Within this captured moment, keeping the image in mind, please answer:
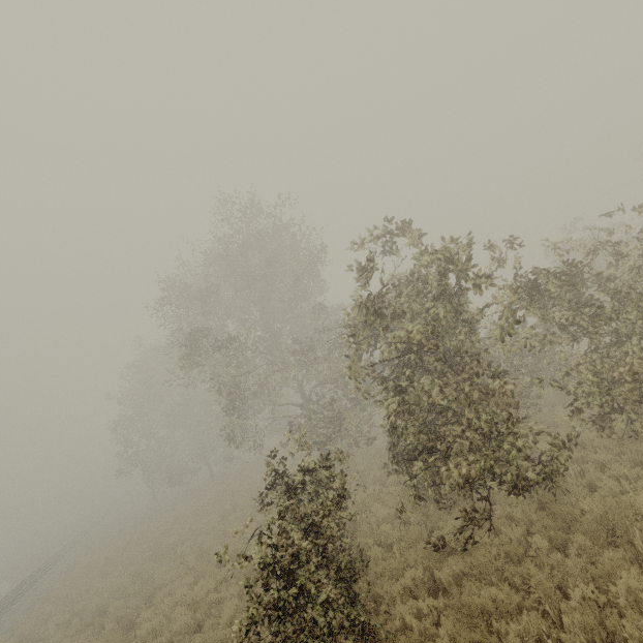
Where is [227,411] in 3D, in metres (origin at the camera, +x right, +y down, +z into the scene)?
(-4.64, 4.49, 16.41)

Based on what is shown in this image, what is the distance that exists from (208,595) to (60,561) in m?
29.4

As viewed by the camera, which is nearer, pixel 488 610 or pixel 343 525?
pixel 488 610

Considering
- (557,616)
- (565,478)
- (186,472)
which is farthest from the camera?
(186,472)

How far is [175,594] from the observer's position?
12.4m

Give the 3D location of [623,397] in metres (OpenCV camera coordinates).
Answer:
(6.84, 1.72, 7.43)

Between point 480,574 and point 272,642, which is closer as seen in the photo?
point 272,642

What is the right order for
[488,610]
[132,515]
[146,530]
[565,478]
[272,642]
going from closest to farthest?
[272,642], [488,610], [565,478], [146,530], [132,515]

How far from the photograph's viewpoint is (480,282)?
6420 millimetres

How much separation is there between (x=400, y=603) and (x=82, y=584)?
74.3ft

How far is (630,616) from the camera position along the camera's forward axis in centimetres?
446

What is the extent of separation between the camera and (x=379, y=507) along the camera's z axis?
37.8ft

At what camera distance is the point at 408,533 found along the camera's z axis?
8.78 m

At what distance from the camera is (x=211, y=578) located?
11794 millimetres

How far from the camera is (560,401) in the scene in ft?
43.6

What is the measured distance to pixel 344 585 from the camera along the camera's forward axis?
6456mm

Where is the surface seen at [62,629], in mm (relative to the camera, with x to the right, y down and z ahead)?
(-10685, 12692, 13633)

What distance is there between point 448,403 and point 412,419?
99cm

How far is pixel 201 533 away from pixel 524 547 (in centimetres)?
1581

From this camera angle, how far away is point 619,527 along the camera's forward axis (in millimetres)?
6031

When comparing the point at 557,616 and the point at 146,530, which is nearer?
the point at 557,616
